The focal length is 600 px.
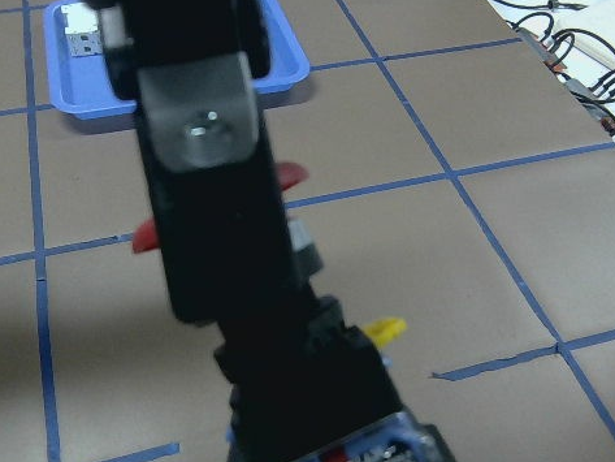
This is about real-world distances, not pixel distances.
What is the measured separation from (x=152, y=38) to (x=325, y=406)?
9.2 centimetres

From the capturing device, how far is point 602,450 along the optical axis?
0.530m

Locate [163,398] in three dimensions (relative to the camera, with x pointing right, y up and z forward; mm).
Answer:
(-129, -150, 533)

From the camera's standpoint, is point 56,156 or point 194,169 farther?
point 56,156

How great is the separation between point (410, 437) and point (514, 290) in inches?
20.94

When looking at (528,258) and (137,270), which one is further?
(528,258)

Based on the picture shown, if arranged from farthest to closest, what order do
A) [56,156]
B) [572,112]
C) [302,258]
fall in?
[572,112] > [56,156] > [302,258]

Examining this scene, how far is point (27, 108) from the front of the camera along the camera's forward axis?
766mm

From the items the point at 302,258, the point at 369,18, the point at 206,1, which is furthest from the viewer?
the point at 369,18

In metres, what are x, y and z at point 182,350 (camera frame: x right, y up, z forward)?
(-0.118, -0.113, 0.564)

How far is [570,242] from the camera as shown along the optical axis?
68.0cm

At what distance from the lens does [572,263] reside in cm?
66.1

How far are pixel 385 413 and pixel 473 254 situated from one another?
0.544 metres

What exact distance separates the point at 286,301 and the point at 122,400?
43.1 centimetres

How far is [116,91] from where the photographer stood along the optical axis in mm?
133

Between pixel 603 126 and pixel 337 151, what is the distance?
403 mm

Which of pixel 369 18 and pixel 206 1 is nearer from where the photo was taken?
pixel 206 1

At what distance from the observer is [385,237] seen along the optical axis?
0.668 metres

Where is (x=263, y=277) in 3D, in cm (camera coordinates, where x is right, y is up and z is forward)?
(-1.0, -1.1, 14.2)

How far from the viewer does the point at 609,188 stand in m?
0.738

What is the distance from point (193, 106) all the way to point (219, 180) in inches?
0.66

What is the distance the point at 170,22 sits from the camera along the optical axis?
0.128 metres

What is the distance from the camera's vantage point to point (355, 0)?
38.28 inches
